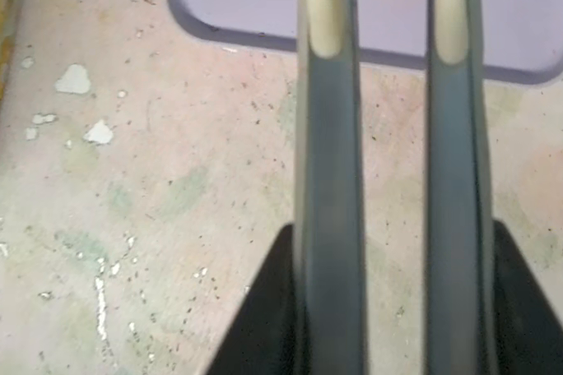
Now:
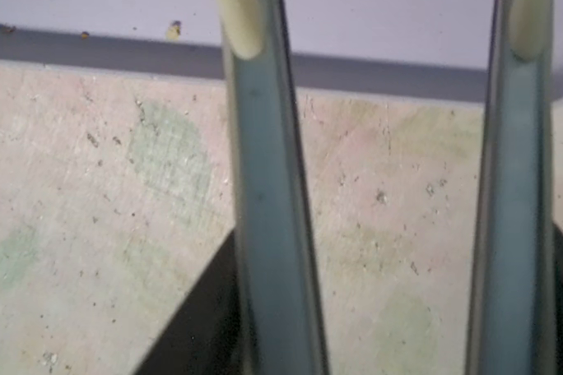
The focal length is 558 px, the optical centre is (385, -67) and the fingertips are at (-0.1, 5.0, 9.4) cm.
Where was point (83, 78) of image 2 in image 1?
[255, 63]
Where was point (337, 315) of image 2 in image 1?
[406, 240]
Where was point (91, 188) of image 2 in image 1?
[249, 140]
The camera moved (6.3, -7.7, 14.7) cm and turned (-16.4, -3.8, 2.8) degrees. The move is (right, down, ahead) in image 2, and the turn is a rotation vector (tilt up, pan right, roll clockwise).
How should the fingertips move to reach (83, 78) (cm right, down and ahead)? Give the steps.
In image 1: (255, 63)
Lens distortion: small
With the camera's turn undone = (255, 63) rotated by (16.4, 3.8, -2.8) degrees = (299, -95)
Disparity in x = 299 - 83 = 216 px
Pixels from centre = 299 - 385 = -86 px
Depth = (focal length × move right - pixels from centre × move ahead) / disparity = (558 × 6.3 - (-86) × 14.7) / 216 = (3515.4 - (-1264.2)) / 216 = 4779.6 / 216 = 22.1 cm
Right of the camera ≈ -12.0 cm
Down from the camera ≈ 5.4 cm
Offset = (right, down, depth) - fingertips = (-12.0, 5.4, 22.1) - (-0.1, 5.0, 9.4) = (-11.9, 0.4, 12.7) cm
Would closing now pinch that exact spot? no
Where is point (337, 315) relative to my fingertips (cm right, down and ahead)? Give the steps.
In image 1: (406, 240)
Lens distortion: small
With the camera's turn undone = (406, 240) rotated by (16.4, 3.8, -2.8) degrees = (449, 55)
Disparity in y = 55 - 315 = -260 px
Pixels from centre = 55 - (-67) = 122 px
Depth = (focal length × move down - pixels from centre × move ahead) / disparity = (558 × (-7.7) - 122 × 14.7) / (-260) = (-4296.6 - 1793.4) / (-260) = -6090 / (-260) = 23.4 cm
Right of the camera ≈ -2.1 cm
Down from the camera ≈ 15.0 cm
Offset = (right, down, depth) - fingertips = (-2.1, 15.0, 23.4) - (-0.1, 5.0, 9.4) = (-2.0, 10.0, 14.0) cm
Would closing now pinch that exact spot? no
